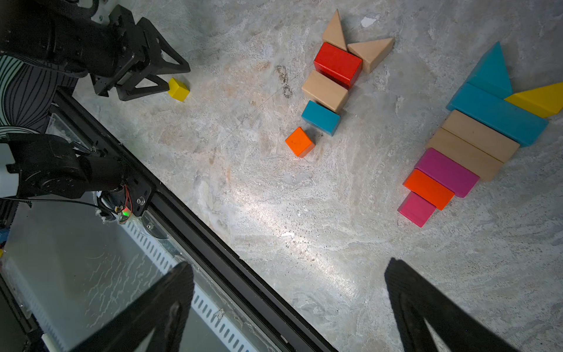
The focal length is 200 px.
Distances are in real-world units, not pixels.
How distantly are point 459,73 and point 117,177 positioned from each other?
1.923ft

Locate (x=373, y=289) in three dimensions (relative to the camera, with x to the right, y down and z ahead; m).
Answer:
(0.119, 0.147, 0.271)

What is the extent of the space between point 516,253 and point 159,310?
14.06 inches

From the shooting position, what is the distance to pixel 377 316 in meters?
0.268

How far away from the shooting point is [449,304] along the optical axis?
71 millimetres

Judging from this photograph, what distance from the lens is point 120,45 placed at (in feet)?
0.850

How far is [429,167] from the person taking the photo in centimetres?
24.8

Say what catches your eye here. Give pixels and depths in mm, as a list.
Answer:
- teal wedge (491, 72): 224 mm
- orange bar (428, 189): 248 mm
- teal bar (496, 114): 230 mm
- red block (337, 64): 276 mm
- pink bar (446, 172): 243 mm
- orange cube (299, 142): 292 mm

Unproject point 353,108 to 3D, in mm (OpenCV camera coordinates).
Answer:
(99, -90, 293)

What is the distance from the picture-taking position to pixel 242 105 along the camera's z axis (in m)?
0.342

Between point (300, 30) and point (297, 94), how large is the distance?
0.325ft

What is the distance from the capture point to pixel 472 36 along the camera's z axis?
0.256 meters

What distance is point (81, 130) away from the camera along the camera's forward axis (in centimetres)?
46.4

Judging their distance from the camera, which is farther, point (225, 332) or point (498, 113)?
point (225, 332)

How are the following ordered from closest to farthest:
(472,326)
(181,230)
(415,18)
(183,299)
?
1. (472,326)
2. (183,299)
3. (415,18)
4. (181,230)

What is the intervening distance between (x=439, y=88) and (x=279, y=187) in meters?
0.253

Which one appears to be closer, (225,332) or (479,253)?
(479,253)

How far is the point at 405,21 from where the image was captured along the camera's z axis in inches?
10.97
